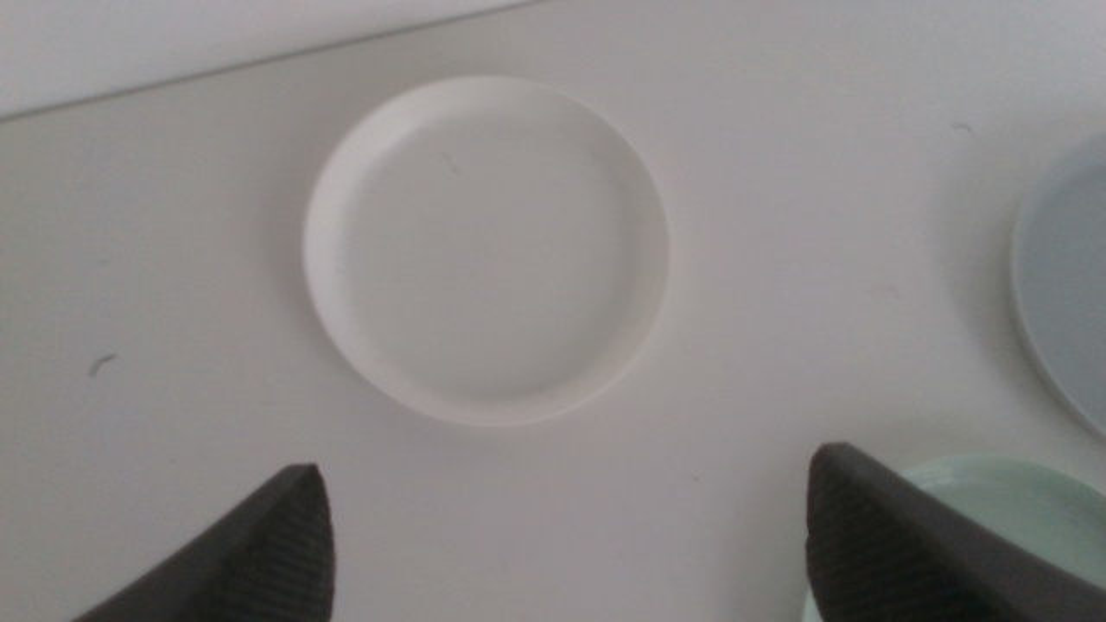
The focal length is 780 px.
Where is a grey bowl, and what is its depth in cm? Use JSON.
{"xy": [1063, 284], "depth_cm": 41.9}
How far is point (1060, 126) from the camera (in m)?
0.455
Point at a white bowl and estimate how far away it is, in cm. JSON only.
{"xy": [488, 247], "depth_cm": 42.0}
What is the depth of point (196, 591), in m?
0.081
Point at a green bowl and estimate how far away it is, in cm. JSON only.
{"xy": [1020, 508], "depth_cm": 37.3}
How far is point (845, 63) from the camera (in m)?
0.467
